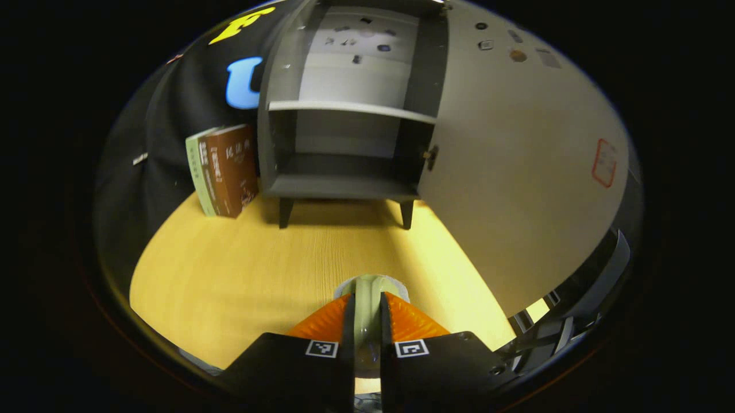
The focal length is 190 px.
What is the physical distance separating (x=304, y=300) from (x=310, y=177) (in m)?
0.192

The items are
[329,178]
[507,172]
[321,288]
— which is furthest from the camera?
[329,178]

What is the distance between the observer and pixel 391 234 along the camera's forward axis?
299 mm

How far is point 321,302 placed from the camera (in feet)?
0.586

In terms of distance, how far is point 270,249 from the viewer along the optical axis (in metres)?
0.227

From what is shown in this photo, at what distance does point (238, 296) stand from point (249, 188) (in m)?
0.230

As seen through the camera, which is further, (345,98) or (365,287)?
(345,98)

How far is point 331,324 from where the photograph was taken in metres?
0.081

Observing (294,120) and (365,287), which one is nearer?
(365,287)

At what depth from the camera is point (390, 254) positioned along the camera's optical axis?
26.2cm

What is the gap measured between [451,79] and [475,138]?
11.6 centimetres

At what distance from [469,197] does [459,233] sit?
45mm

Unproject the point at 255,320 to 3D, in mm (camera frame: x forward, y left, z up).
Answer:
(136, 120, -137)

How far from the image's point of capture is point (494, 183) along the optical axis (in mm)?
135

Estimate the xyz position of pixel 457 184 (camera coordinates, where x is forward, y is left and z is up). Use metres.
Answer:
(0.183, -0.101, 0.030)

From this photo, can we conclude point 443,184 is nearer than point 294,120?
Yes

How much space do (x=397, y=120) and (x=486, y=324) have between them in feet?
1.458

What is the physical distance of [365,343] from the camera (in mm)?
75

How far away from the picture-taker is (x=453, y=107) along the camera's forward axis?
0.176m

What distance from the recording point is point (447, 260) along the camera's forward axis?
0.268m

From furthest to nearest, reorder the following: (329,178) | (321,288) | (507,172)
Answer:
1. (329,178)
2. (321,288)
3. (507,172)

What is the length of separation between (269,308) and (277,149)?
24.1 centimetres

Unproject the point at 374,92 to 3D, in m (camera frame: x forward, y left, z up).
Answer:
(0.327, -0.019, 0.292)
